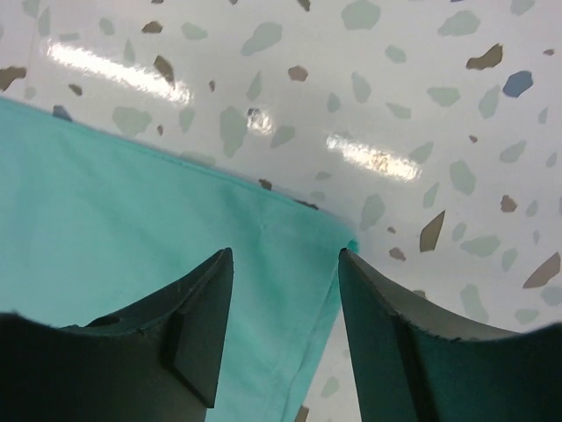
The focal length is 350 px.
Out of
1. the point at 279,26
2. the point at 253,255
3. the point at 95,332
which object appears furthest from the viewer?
the point at 253,255

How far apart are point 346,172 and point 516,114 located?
97mm

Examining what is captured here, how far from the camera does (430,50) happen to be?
179 mm

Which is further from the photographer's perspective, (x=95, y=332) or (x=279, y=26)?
(x=279, y=26)

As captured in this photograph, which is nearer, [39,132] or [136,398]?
[136,398]

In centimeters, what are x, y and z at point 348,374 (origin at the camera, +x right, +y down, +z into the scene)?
(4.0, 10.4, 22.7)

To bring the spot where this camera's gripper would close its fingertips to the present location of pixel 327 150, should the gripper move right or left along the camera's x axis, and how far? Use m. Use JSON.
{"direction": "right", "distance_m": 0.024}

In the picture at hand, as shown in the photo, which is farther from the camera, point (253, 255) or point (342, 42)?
point (253, 255)

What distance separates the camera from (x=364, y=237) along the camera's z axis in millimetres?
204

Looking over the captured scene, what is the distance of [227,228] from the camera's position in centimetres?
20.5

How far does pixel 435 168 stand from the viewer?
7.61 inches

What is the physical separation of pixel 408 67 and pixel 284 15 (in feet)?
0.231

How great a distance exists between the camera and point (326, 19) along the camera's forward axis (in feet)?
0.580

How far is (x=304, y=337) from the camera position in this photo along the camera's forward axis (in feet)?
0.725

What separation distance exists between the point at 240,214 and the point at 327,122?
72mm

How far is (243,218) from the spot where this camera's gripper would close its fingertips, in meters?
0.061

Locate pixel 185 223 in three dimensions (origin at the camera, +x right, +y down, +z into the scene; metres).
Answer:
(-0.061, 0.004, 0.205)

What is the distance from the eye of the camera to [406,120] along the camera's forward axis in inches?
7.39

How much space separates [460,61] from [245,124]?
119 mm

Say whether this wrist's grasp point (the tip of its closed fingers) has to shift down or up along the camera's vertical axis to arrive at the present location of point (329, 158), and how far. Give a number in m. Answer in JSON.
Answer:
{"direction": "up", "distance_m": 0.050}

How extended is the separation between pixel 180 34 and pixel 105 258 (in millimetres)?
137

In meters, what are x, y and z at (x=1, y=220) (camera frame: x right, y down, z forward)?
(-0.174, 0.002, 0.207)

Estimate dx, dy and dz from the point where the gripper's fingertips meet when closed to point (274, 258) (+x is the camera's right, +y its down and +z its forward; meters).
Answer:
(-0.007, 0.007, 0.059)

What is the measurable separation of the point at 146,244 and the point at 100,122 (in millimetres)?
74

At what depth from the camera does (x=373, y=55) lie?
0.592 feet

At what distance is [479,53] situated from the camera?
179 mm

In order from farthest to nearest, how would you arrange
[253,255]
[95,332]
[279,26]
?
[253,255] → [279,26] → [95,332]
